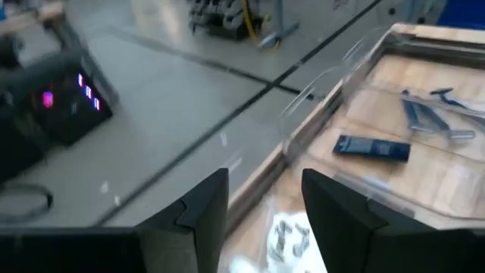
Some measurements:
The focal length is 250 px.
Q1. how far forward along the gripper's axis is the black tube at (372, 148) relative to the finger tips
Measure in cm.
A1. 24.0

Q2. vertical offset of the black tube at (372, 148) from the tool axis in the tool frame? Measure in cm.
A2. 8.2 down

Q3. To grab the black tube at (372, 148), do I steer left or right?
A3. right

